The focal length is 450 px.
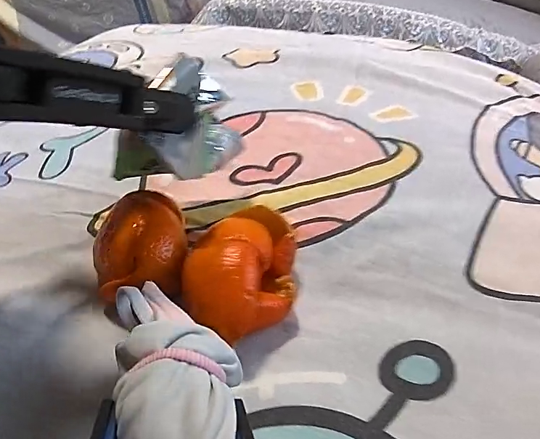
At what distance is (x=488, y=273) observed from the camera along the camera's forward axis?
21.2 cm

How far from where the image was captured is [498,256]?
0.724 feet

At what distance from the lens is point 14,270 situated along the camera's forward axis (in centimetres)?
21.7

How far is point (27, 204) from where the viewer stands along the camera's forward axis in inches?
10.27

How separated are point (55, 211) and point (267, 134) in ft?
0.499

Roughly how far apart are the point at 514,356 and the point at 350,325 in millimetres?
80

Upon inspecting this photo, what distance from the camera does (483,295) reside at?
0.663 ft

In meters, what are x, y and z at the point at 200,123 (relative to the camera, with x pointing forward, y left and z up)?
(0.211, 0.032, 0.046)

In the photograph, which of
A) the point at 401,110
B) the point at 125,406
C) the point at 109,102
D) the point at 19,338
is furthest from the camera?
the point at 401,110

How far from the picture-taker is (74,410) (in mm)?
156

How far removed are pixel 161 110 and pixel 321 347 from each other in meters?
0.122

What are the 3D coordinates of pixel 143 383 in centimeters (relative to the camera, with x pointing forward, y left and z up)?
(10.1, 3.0, -4.0)

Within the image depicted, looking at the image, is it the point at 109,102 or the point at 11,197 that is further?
the point at 11,197

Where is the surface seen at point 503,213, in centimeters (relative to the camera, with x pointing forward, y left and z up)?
(24.7, -14.4, 1.0)

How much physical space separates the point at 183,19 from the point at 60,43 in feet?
2.042

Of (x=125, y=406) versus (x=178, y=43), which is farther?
(x=178, y=43)

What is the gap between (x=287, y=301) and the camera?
18.6 centimetres

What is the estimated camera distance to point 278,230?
201 mm

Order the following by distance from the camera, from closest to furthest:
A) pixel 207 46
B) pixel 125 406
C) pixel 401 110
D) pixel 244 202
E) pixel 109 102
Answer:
pixel 125 406, pixel 109 102, pixel 244 202, pixel 401 110, pixel 207 46

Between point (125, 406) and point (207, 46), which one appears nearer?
point (125, 406)

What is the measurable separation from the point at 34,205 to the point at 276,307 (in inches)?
7.07

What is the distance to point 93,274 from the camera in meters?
0.216

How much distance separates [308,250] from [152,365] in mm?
133
